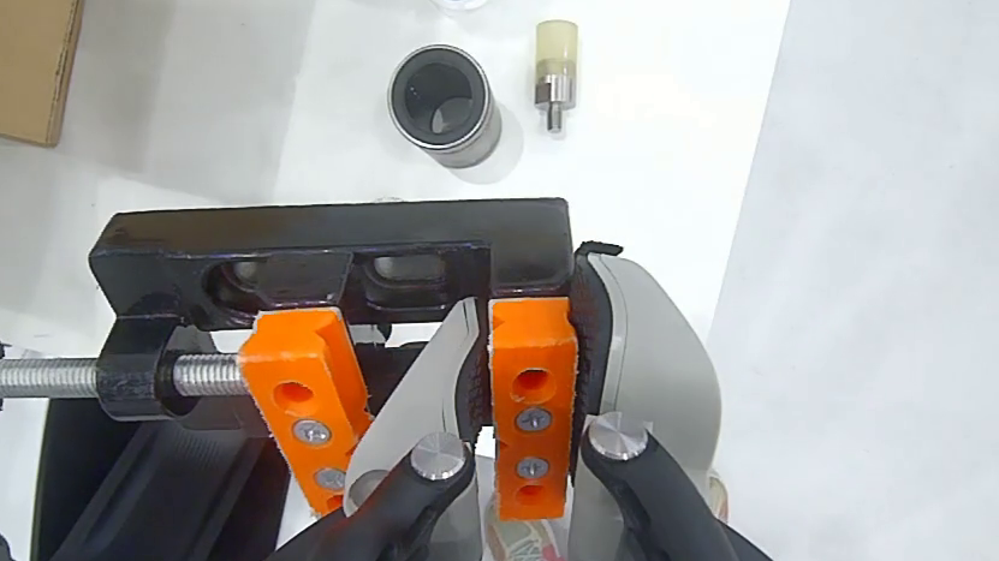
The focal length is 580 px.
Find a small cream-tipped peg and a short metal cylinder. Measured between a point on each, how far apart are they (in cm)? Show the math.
Small cream-tipped peg: pixel (553, 69), depth: about 33.7 cm
Short metal cylinder: pixel (445, 103), depth: about 32.7 cm
Offset across the image: about 6.6 cm
Depth offset = 33.7 - 32.7 = 1.0 cm
Straight-line distance = sqrt(offset across the image^2 + depth offset^2) = sqrt(6.6^2 + 1.0^2) = 6.7 cm
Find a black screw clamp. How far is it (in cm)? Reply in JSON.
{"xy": [337, 245], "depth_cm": 11.9}
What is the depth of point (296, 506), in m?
0.665
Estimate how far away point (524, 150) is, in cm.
36.1
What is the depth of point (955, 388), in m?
0.946
